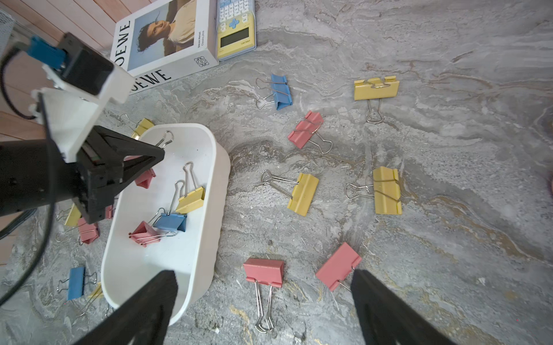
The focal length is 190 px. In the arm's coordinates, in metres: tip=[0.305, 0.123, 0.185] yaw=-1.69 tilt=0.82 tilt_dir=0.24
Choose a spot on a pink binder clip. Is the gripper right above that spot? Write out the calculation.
Pink binder clip: pixel (143, 232)
Where the gripper would land: (312, 250)
Error right in the image ~ -0.249 m
Error up in the image ~ 0.019 m
Image right, in the arm's axes = (cos(yaw), sin(yaw)) = (cos(-1.69), sin(-1.69)) = (-0.119, -0.993)
Image up, in the arm's axes = (-sin(yaw), cos(yaw)) = (0.993, -0.119)
Move = error right * image right + error up * image up = -0.249 * (-0.119, -0.993) + 0.019 * (0.993, -0.119) = (0.048, 0.245) m
Goal = tip + move = (0.305, 0.123) + (0.048, 0.245) = (0.353, 0.368) m
Length of the move = sqrt(0.048**2 + 0.245**2) = 0.250 m
Lined up (within 0.02 m)? 0.250 >= 0.02, so no
